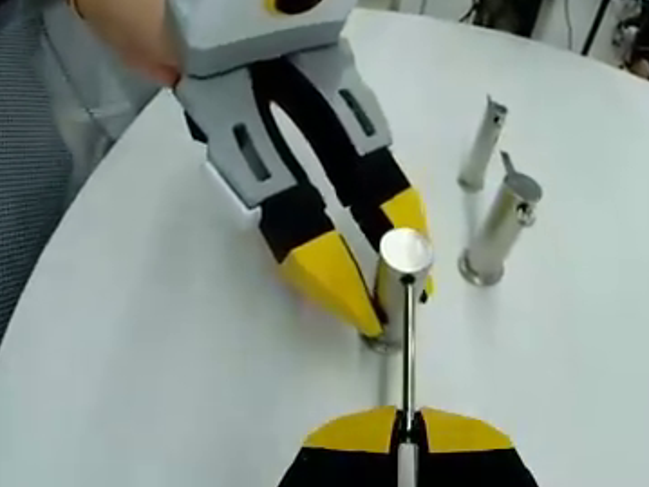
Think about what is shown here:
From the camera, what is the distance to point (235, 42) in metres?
0.129

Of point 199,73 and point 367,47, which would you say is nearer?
point 199,73

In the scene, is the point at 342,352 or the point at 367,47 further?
the point at 367,47

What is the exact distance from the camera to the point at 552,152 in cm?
27.8

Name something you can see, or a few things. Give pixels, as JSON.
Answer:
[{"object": "cotter pin", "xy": [405, 343]}]

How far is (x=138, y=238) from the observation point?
216 millimetres

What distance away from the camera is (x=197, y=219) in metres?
0.225

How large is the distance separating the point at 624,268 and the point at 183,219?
291mm

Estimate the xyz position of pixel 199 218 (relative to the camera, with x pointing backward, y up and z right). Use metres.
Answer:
(-0.226, 0.015, -0.077)

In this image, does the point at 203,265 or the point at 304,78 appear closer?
the point at 304,78

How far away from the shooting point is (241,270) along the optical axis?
0.202 meters

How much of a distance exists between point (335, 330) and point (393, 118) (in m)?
0.191

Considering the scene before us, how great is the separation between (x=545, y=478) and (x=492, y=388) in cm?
5.3

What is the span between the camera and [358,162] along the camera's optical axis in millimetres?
159

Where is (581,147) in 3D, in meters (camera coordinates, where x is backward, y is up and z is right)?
(-0.287, 0.090, 0.233)

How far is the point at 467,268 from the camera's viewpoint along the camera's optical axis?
0.650 ft

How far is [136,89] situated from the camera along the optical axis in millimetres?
324

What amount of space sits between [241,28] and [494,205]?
5.30 inches
